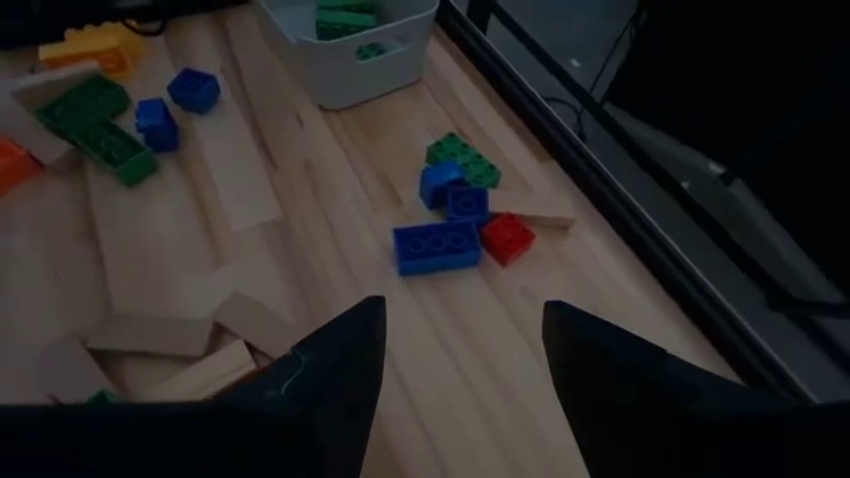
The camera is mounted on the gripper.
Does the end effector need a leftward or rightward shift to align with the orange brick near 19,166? left
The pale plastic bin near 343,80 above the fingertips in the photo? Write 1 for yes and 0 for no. 1
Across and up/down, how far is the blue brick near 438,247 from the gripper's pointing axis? 3 millimeters left and 65 millimeters down
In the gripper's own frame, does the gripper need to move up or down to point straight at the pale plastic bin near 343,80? up
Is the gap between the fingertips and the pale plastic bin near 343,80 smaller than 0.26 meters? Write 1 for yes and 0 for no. 0
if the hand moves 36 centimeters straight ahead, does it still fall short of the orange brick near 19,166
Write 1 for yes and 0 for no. 0
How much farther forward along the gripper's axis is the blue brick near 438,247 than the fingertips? 211 millimeters
